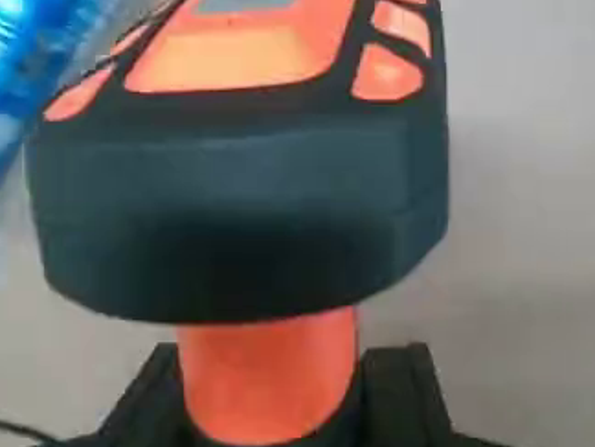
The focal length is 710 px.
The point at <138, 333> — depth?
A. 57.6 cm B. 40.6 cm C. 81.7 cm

B

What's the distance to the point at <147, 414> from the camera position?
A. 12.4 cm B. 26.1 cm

A

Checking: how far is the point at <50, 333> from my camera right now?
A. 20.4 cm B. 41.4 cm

B

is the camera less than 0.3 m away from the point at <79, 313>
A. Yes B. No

B

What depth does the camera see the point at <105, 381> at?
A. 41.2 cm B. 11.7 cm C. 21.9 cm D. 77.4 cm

A

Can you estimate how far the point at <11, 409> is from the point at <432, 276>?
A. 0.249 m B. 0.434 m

A

